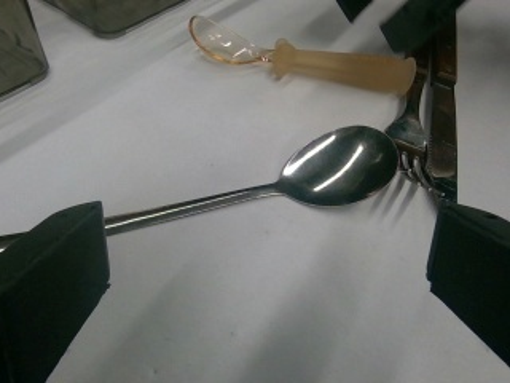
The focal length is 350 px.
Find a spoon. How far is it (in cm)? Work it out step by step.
Location: (380, 74)
Edge pixels: (193, 37), (411, 81)
Apparent size = sqrt((411 - 193)^2 + (81 - 37)^2) = 222 px
True size ≈ 13.3 cm
Distance = focal length * true size / apparent size = 350 * 13.3 / 222 = 21.0 cm
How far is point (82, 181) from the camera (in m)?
0.14
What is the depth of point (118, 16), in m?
0.19
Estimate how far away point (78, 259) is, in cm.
7.5
